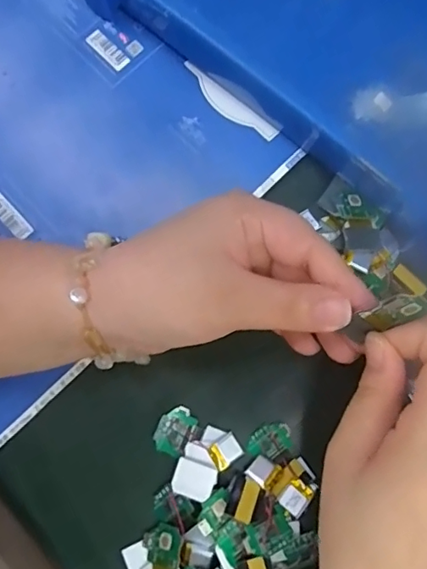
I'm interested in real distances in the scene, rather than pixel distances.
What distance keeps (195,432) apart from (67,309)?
10.7 centimetres

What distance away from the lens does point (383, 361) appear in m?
0.218

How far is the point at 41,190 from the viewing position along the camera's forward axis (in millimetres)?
342

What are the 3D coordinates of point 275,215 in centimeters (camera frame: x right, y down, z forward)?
(3.0, -3.2, 23.6)

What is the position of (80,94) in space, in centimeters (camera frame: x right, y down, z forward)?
(-8.2, -12.3, 34.7)

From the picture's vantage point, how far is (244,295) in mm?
227

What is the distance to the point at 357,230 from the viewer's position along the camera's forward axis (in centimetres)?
29.2

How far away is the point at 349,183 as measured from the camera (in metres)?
0.304

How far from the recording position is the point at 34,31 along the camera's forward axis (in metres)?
0.351

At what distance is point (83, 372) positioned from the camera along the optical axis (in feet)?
1.043

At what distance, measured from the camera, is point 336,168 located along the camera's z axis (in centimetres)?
30.7

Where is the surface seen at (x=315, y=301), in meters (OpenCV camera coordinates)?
(0.044, 0.006, 0.221)

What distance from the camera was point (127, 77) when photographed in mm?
340
